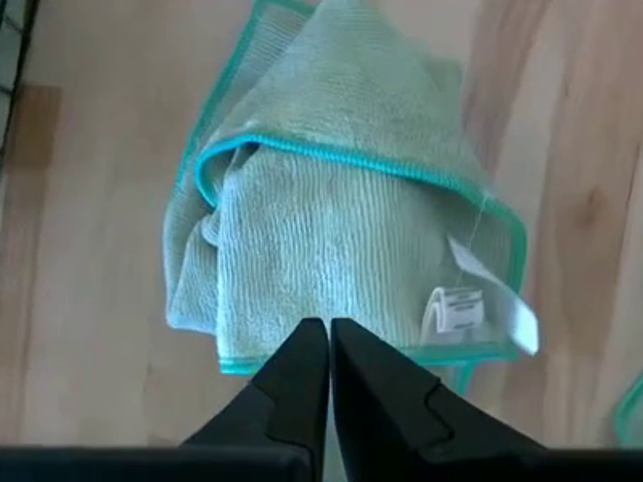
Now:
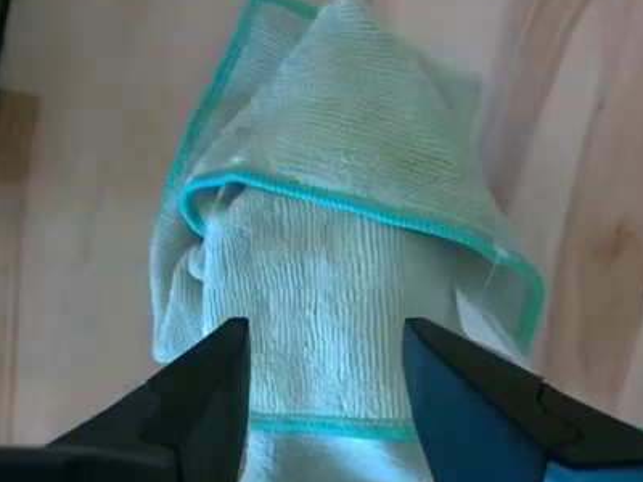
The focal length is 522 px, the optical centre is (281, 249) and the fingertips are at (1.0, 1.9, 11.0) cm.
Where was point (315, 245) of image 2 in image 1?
[322, 195]
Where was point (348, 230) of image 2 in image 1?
[350, 180]
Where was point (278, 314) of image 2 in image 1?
[289, 261]
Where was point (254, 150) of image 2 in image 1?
[267, 113]
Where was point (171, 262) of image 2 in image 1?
[183, 234]
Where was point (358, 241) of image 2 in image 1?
[360, 190]
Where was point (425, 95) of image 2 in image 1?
[412, 65]
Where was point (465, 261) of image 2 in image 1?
[454, 207]
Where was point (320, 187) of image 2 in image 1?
[326, 142]
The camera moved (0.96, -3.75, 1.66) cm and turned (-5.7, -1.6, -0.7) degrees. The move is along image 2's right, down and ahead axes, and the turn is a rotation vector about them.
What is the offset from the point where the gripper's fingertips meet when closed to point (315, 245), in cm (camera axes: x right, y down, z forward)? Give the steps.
Same point in image 1: (322, 195)
Lens distortion: small
Without the rotation = (322, 195) rotated by (5.7, 1.6, 0.7) degrees = (338, 142)
Disparity in y = 142 − 245 = -103 px
Pixels from centre = 142 − 249 = -107 px
Depth = (focal length × move down − pixels from centre × move ahead) / disparity = (522 × (-3.75) − (-107) × 1.66) / (-103) = (-1957.5 − (-177.62)) / (-103) = -1779.88 / (-103) = 17.3 cm
Right of the camera = (x − centre x) × depth / focal length = (315 − 281) × 17.3 / 522 = 1.1 cm
Down from the camera = (y − centre y) × depth / focal length = (245 − 249) × 17.3 / 522 = -0.1 cm
From the fingertips = (right, down, depth) − fingertips = (1.1, -0.1, 17.3) − (1.0, 1.9, 11.0) = (0.1, -2.0, 6.3) cm
Is that point where the fingertips would close? no
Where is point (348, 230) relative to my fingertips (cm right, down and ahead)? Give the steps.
Same point in image 1: (350, 180)
Lens distortion: small
Without the rotation = (350, 180) rotated by (5.7, 1.6, 0.7) degrees = (367, 127)
Disparity in y = 127 − 230 = -103 px
Pixels from centre = 127 − 249 = -122 px
Depth = (focal length × move down − pixels from centre × move ahead) / disparity = (522 × (-3.75) − (-122) × 1.66) / (-103) = (-1957.5 − (-202.52)) / (-103) = -1754.98 / (-103) = 17.0 cm
Right of the camera = (x − centre x) × depth / focal length = (348 − 281) × 17.0 / 522 = 2.2 cm
Down from the camera = (y − centre y) × depth / focal length = (230 − 249) × 17.0 / 522 = -0.6 cm
From the fingertips = (right, down, depth) − fingertips = (2.2, -0.6, 17.0) − (1.0, 1.9, 11.0) = (1.2, -2.5, 6.0) cm
Is that point where the fingertips would close? no
